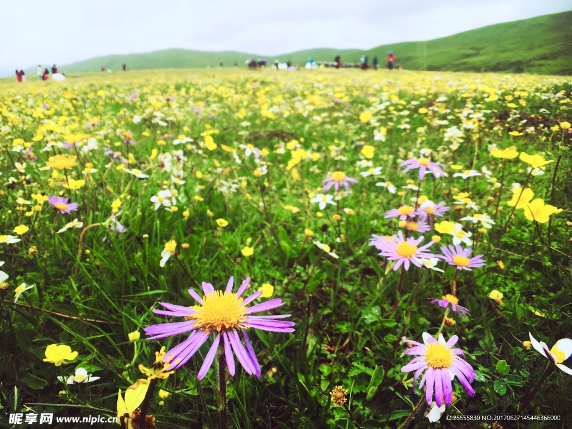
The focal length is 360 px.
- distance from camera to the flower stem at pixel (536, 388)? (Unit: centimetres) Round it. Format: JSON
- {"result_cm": 11}
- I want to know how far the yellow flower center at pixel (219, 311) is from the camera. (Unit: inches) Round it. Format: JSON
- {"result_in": 4}
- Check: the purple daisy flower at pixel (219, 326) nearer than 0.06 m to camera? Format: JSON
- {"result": false}
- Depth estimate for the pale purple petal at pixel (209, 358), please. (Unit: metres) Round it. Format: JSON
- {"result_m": 0.11}
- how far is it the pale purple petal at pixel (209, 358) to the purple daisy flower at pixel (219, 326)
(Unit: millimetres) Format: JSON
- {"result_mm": 9}
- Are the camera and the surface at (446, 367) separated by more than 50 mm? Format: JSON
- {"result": true}
